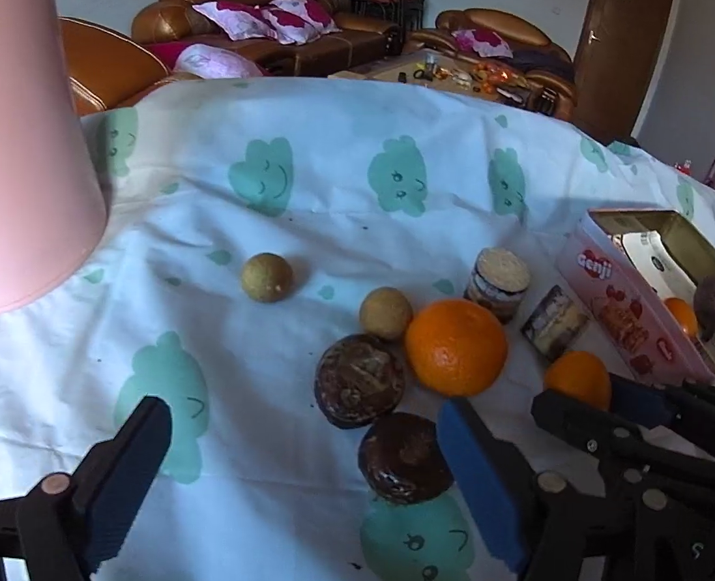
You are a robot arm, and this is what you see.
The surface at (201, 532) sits 11.4 cm from the camera.
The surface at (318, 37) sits 233.4 cm from the camera.
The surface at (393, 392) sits 15.7 cm from the camera.
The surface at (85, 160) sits 19.9 cm from the camera.
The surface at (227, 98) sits 25.1 cm from the camera.
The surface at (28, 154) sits 14.0 cm from the camera.
